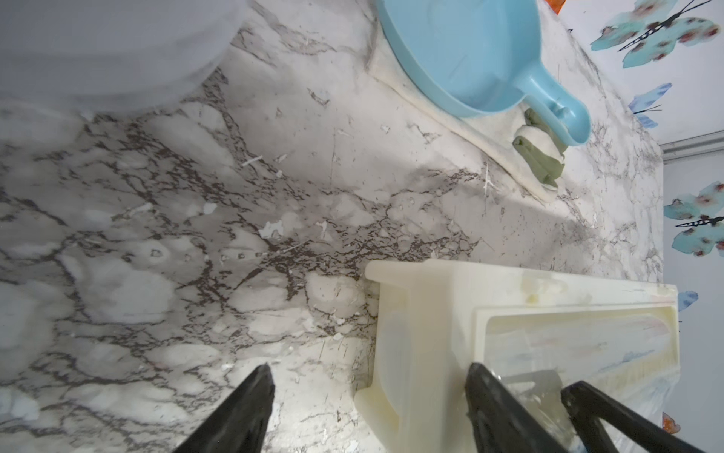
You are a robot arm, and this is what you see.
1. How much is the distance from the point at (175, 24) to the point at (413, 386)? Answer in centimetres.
18.0 centimetres.
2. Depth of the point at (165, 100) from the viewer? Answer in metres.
0.114 metres.
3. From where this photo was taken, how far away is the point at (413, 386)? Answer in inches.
3.7 inches.
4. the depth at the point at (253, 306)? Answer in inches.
5.1 inches.
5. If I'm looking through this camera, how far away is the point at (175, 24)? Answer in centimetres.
11.7 centimetres.
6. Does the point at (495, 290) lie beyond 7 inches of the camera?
No.
